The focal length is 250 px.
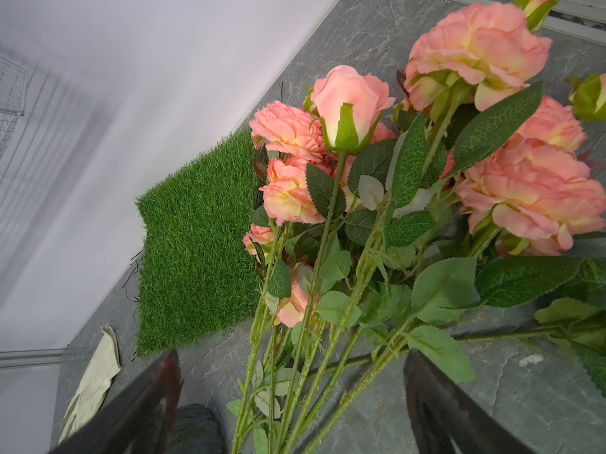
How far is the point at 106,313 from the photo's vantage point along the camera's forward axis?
59.3 centimetres

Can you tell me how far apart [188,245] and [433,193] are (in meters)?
0.38

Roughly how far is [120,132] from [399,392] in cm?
53.3

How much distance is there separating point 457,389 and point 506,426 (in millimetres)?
164

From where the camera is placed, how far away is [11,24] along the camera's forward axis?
0.29 meters

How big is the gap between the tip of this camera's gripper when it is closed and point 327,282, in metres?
0.13

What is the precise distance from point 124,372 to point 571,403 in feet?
2.02

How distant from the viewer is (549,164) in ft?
0.50

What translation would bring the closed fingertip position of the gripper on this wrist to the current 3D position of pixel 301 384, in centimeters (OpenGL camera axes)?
(0.3, -9.0, -14.7)

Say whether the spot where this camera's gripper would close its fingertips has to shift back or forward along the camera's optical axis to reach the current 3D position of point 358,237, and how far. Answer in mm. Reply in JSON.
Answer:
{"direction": "forward", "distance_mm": 101}

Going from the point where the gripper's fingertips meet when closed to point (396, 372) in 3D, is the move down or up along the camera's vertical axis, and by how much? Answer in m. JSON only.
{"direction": "down", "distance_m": 0.068}

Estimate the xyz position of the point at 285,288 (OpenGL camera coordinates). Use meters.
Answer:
(-0.016, -0.051, -0.225)

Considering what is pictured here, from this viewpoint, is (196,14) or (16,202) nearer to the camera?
(196,14)

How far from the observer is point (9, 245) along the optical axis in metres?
0.47

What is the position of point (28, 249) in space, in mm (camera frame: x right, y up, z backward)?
(-568, -44, -491)

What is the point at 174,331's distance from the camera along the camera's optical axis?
0.40 m

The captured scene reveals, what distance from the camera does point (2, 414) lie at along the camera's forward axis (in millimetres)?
570

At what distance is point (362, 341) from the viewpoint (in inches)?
9.81

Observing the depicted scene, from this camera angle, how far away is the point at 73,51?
1.087ft

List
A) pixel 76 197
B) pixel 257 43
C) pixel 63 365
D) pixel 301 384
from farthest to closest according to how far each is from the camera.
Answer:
pixel 63 365
pixel 76 197
pixel 257 43
pixel 301 384

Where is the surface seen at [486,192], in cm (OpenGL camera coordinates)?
(11.5, 2.0, -16.7)

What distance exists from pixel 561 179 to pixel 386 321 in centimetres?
14.4

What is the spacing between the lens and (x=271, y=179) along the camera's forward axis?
22.7 centimetres

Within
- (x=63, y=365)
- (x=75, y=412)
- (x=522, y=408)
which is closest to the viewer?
(x=522, y=408)

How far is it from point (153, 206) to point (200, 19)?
33.0cm

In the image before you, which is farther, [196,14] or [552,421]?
[196,14]
